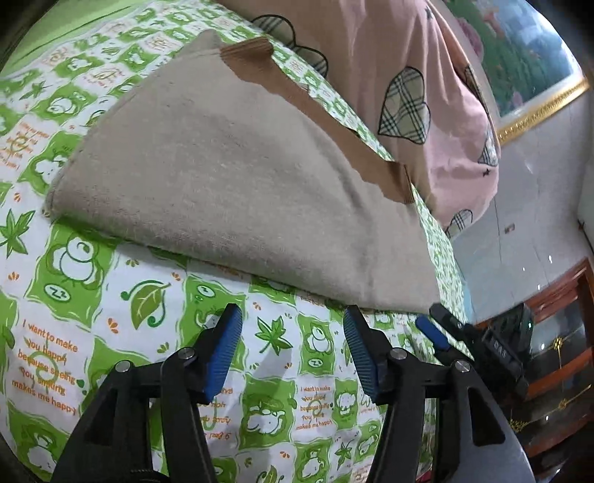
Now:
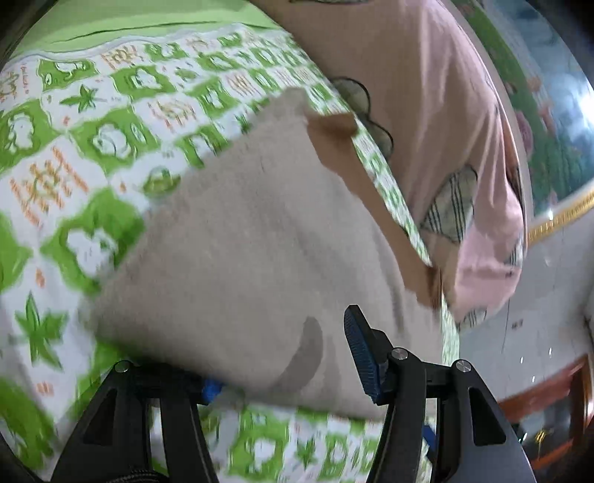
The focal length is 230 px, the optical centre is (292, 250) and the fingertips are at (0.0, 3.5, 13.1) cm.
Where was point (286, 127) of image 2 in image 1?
[197, 58]
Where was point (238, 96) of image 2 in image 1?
[157, 51]
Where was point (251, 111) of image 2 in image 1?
[170, 58]
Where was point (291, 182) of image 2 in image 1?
[206, 93]
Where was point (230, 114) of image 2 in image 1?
[151, 65]
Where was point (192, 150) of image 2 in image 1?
[121, 93]
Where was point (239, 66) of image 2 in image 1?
[155, 31]
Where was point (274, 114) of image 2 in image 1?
[186, 52]
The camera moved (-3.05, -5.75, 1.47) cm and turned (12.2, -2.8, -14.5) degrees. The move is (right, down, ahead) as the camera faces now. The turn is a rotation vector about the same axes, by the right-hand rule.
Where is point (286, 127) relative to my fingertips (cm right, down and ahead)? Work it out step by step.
Same point in image 1: (197, 58)
Lens distortion: too large to triangulate
Estimated depth ≈ 17.0 cm
Right of the camera ≈ -0.5 cm
Down from the camera ≈ -10.0 cm
From the fingertips = (right, down, depth) − fingertips = (-0.5, -10.0, 17.0) − (0.0, 3.5, 13.1) = (-0.5, -13.5, 3.9) cm
Between the fingers? no
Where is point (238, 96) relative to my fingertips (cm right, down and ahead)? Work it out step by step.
Same point in image 1: (157, 51)
Lens distortion: too large to triangulate
Estimated depth ≈ 16.8 cm
Right of the camera ≈ -4.8 cm
Down from the camera ≈ -13.7 cm
From the fingertips = (right, down, depth) − fingertips = (-4.8, -13.7, 16.8) − (0.0, 3.5, 13.1) = (-4.8, -17.2, 3.7) cm
Between the fingers? no
